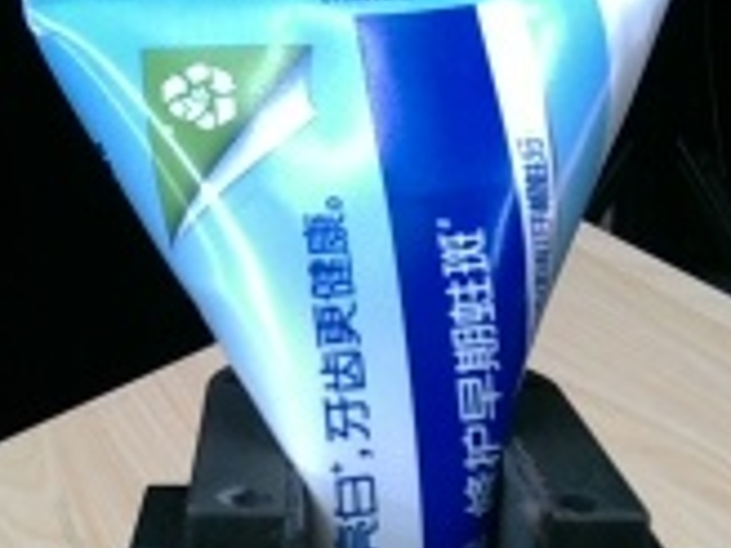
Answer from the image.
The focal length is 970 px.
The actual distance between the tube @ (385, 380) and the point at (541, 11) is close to 1.3 in.
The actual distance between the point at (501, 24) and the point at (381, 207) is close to 0.7 in.
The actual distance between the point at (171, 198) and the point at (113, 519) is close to 14.8 in.
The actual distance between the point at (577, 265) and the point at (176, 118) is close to 19.4 in.
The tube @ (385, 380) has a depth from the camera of 3.2 in.
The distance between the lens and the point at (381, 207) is 3.2 in.
